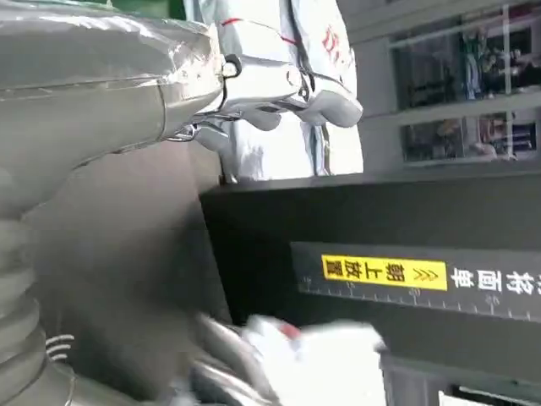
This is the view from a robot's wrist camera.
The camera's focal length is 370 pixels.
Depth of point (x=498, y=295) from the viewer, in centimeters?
22.5
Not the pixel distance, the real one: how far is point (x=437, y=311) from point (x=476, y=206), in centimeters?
7.9
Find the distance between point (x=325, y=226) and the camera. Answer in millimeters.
273
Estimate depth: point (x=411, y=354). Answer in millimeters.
270
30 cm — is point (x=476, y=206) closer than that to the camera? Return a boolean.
true
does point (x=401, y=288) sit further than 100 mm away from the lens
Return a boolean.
true
